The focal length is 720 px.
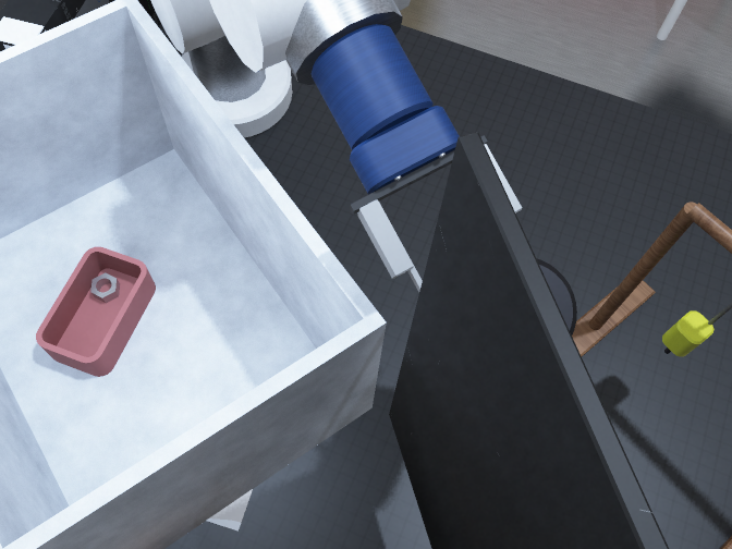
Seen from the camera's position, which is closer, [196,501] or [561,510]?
[561,510]

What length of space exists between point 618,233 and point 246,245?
1.365ft

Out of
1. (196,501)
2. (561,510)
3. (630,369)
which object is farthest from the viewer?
(630,369)

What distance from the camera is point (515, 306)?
9.98 inches

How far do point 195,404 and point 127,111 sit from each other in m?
0.32

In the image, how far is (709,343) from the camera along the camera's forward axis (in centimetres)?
76.1

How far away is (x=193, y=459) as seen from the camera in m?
0.49

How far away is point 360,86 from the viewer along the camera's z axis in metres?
0.47

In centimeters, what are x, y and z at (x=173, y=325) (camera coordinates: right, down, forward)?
(-20.1, 5.3, 74.2)

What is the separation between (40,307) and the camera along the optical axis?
745 millimetres

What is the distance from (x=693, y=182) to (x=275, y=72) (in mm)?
512

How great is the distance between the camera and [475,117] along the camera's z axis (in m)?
0.88

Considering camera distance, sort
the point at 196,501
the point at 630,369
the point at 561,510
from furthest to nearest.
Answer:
1. the point at 630,369
2. the point at 196,501
3. the point at 561,510

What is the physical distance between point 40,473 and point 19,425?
5.5 centimetres

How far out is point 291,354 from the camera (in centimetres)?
73.3

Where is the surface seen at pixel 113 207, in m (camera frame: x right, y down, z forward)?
(-0.287, -0.076, 0.803)

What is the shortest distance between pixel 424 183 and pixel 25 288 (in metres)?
0.46

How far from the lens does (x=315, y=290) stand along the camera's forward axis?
0.60 meters

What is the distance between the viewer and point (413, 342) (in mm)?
438

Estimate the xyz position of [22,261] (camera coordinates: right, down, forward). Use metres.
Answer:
(-0.375, -0.014, 0.768)

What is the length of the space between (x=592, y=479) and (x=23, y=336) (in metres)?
0.66

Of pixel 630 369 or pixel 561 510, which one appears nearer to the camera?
pixel 561 510
